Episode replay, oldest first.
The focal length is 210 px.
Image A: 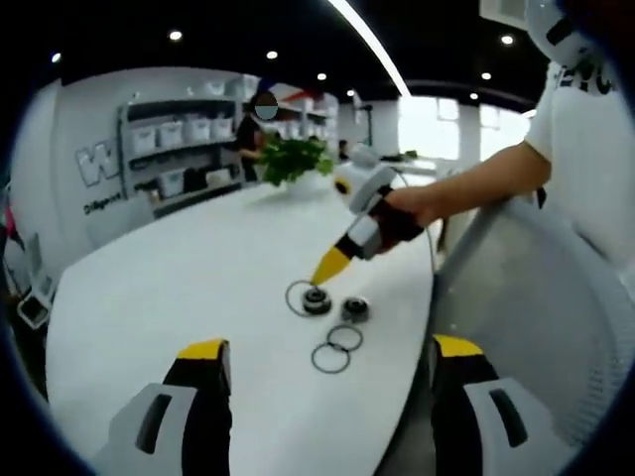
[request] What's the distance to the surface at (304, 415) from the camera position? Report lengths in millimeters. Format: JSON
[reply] {"estimate_mm": 153}
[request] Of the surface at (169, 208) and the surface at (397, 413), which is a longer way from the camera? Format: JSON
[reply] {"estimate": "surface at (169, 208)"}
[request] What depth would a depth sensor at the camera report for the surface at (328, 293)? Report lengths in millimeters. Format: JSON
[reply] {"estimate_mm": 332}
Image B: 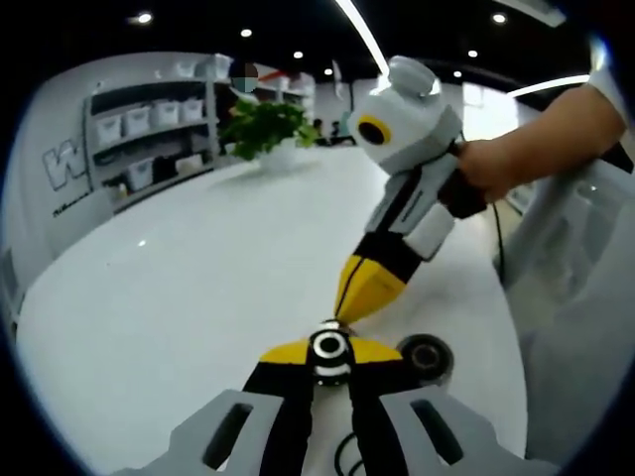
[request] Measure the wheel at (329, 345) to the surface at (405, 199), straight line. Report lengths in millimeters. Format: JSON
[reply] {"estimate_mm": 116}
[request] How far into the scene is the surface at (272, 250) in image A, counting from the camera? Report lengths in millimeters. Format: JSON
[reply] {"estimate_mm": 478}
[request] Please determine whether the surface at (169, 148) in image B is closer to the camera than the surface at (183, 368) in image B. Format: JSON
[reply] {"estimate": false}
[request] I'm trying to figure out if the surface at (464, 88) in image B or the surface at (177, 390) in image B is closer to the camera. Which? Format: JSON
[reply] {"estimate": "surface at (177, 390) in image B"}
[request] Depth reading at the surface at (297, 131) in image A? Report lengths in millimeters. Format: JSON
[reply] {"estimate_mm": 3367}
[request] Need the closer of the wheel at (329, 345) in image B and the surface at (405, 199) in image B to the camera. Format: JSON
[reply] {"estimate": "wheel at (329, 345) in image B"}
